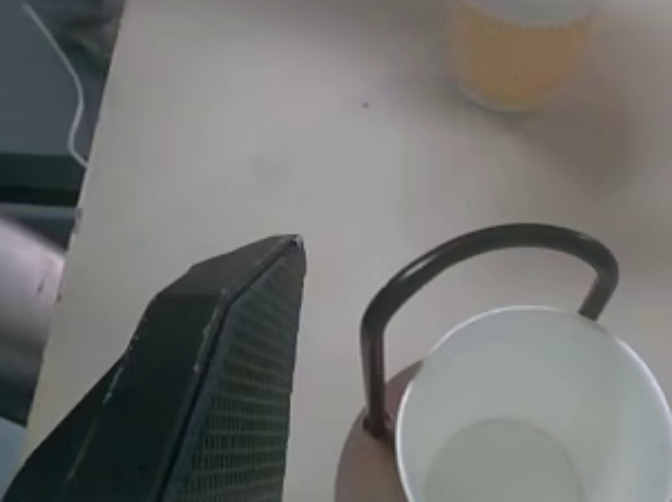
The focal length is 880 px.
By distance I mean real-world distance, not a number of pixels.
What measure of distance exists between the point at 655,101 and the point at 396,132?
0.386ft

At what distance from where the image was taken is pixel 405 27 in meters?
0.40

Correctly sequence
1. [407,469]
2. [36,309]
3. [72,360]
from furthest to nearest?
[36,309] > [72,360] > [407,469]

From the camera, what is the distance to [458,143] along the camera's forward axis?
37.5cm

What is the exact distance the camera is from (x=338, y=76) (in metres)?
0.39

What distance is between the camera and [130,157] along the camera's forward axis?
14.94 inches

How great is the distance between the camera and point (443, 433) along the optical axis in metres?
0.31

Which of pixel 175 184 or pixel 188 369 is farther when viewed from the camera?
pixel 175 184

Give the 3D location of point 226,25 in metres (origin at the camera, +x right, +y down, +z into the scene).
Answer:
(-0.049, -0.103, 0.405)

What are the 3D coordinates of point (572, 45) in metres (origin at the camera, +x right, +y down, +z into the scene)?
(0.093, -0.081, 0.337)

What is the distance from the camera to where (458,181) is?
0.37 m

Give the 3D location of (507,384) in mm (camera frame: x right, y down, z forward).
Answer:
(58, 45, 294)

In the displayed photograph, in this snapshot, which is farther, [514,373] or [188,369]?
[514,373]

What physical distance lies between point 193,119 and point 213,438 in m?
0.33

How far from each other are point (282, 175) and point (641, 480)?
0.19m

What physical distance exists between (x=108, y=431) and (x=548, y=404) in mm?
251

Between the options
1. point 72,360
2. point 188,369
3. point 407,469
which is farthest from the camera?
point 72,360

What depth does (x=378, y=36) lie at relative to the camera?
1.308 feet

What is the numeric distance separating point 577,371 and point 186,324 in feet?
0.69

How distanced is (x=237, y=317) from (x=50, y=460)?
0.77 inches

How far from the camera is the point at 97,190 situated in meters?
0.37

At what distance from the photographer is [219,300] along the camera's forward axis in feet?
0.27

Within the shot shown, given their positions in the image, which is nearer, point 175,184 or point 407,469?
point 407,469
